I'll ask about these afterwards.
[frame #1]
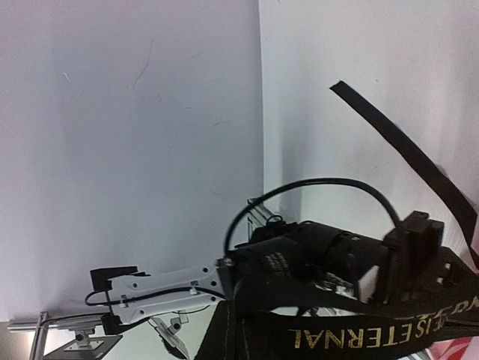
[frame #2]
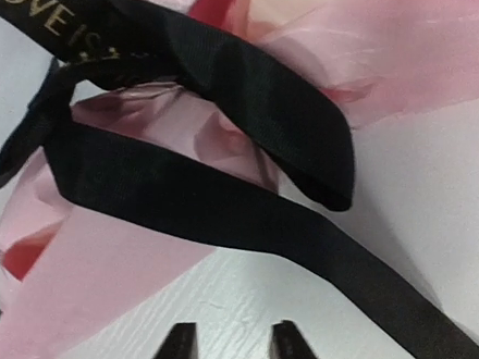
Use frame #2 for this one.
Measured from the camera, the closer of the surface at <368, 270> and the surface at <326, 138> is the surface at <326, 138>.
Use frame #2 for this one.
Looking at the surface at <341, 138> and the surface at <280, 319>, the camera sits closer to the surface at <341, 138>.
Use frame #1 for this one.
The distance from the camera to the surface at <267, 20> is 49.0 centimetres.
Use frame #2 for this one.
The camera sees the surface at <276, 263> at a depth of 17.6 centimetres.
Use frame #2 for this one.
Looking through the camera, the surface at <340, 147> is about 12.3 centimetres away.
